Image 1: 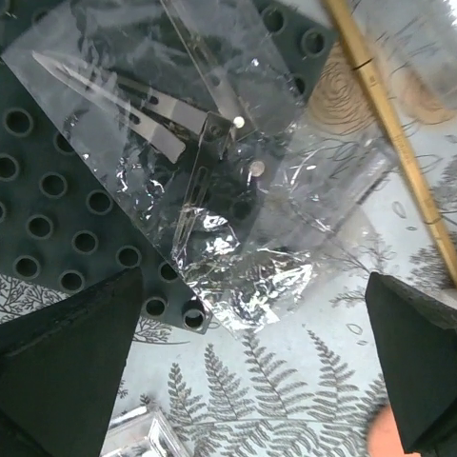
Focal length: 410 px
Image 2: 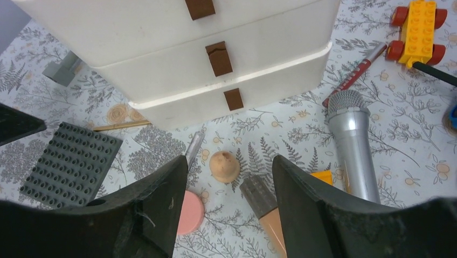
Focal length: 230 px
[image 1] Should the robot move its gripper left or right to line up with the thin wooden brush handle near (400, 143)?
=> Right
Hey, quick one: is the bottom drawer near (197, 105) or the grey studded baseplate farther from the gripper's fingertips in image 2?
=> The grey studded baseplate
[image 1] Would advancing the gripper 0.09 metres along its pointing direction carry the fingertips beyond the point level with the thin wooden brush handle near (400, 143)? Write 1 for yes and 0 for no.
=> 1
